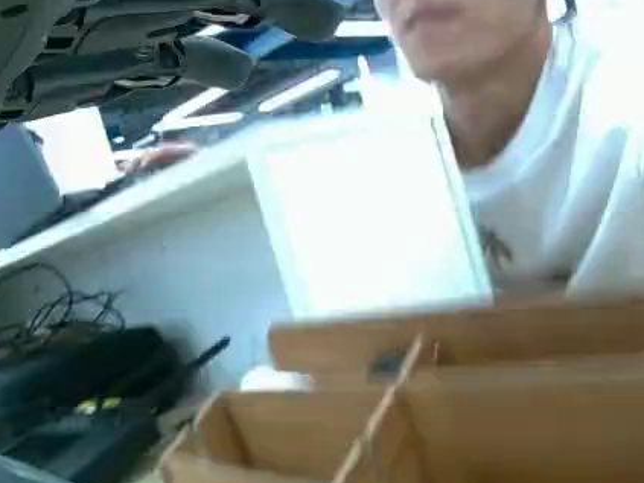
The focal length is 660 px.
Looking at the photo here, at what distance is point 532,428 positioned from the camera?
0.665 feet

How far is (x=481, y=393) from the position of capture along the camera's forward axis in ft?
0.693

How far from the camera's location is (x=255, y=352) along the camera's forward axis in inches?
26.52

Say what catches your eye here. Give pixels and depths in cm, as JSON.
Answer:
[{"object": "cardboard box", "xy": [529, 421], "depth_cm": 20.2}]

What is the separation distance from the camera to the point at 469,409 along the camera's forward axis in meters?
0.215

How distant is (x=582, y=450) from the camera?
19.4 centimetres

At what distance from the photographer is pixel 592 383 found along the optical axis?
188 mm

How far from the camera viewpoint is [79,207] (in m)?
0.530

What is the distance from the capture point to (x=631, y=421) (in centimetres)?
18.3
